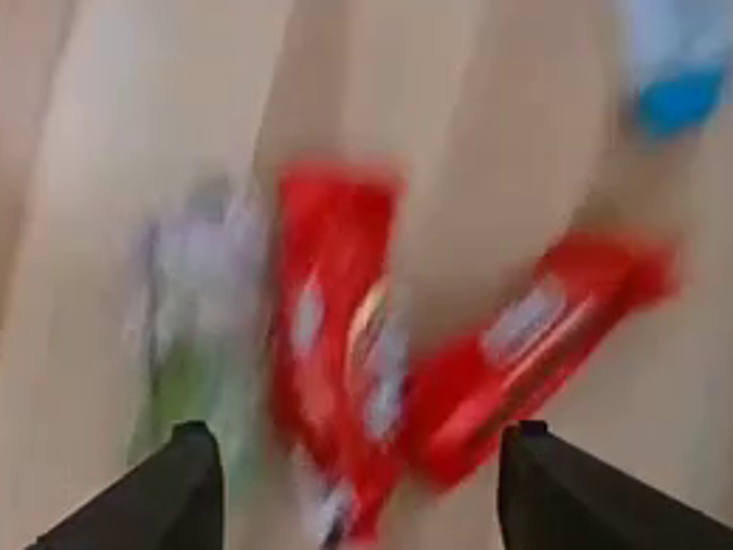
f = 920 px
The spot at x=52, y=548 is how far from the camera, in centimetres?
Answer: ~7.1 cm
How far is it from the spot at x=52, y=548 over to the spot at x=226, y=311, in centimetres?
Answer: ~13.6 cm
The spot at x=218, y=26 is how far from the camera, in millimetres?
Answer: ~200 mm
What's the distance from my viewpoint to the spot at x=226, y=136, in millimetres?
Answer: ~203 mm
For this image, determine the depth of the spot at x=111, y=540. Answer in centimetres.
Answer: ~7.3 cm
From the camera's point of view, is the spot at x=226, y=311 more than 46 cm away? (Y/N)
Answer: N
